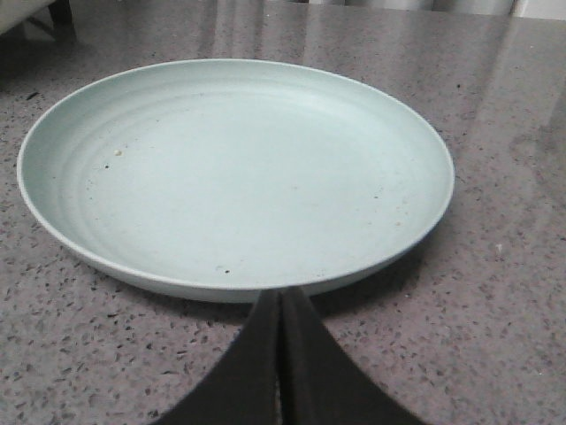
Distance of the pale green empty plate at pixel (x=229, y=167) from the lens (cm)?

23.7

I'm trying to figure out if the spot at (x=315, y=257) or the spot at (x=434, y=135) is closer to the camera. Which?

spot at (x=315, y=257)

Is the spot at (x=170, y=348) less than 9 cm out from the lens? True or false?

False

